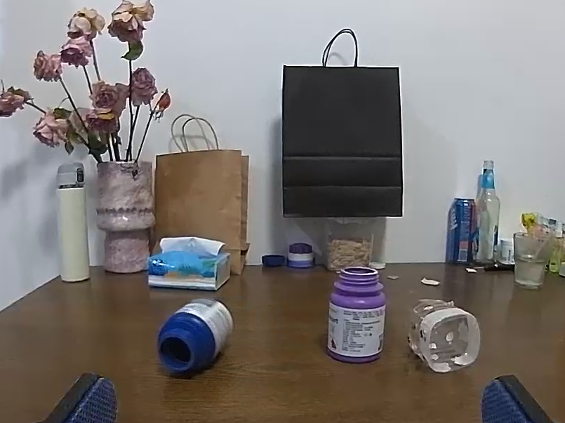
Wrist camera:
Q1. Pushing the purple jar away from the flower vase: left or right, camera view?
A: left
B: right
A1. B

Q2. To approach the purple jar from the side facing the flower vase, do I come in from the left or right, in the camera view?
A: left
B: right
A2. A

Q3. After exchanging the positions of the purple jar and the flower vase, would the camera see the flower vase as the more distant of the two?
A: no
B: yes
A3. A

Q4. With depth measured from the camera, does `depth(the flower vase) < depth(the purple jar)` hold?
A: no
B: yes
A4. A

